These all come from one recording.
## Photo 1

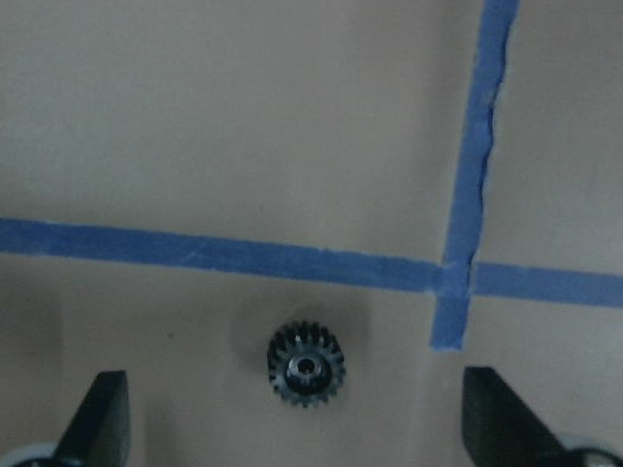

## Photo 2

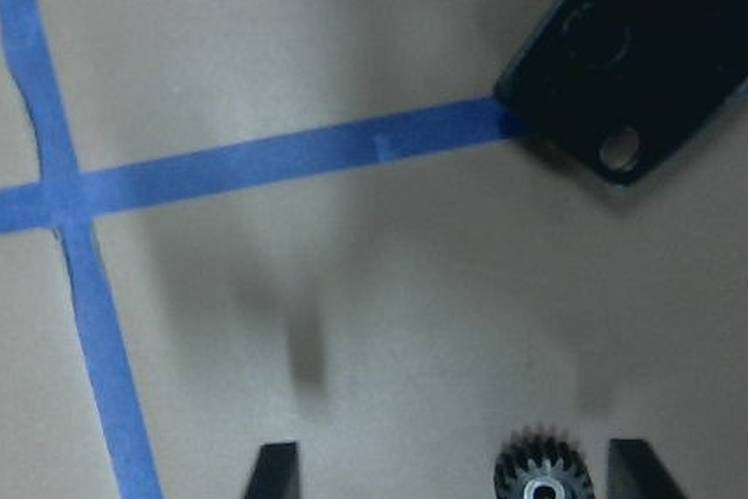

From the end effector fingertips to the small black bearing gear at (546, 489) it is 3 cm.
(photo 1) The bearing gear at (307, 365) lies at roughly 16 cm from the camera.
